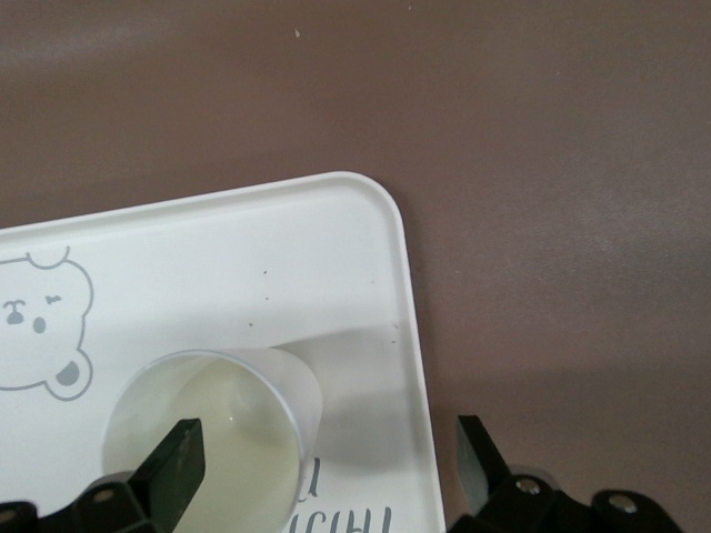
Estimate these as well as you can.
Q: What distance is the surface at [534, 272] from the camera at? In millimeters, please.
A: I'd say 224 millimeters.
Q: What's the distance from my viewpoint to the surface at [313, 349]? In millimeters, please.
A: About 232 millimeters from the camera.
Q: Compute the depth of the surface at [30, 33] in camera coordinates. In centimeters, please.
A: The surface at [30, 33] sits about 26.6 centimeters away.
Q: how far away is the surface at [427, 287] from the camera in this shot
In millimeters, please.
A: I'd estimate 230 millimeters.
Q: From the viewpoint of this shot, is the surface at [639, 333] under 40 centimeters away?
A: yep
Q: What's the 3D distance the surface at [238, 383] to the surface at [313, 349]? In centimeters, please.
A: They're about 4.5 centimeters apart.
